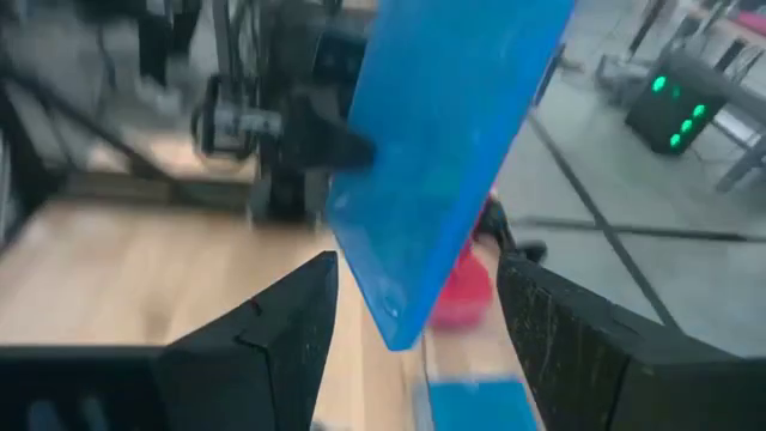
<question>Should the end effector go left or right so it's aligned with the blue case at (449, 144)? Reply in plain English.</question>
<answer>Right, that's it.</answer>
<question>Robot, how far forward along the tool axis is the blue case at (449, 144) from your fingertips? Reply in plain English.</question>
<answer>6.8 cm in the pointing direction.</answer>
<question>How big a vertical shift, in the gripper's own frame, aims the gripper at the blue case at (449, 144)? Reply in plain English.</question>
<answer>Approximately 2.6 cm up.</answer>
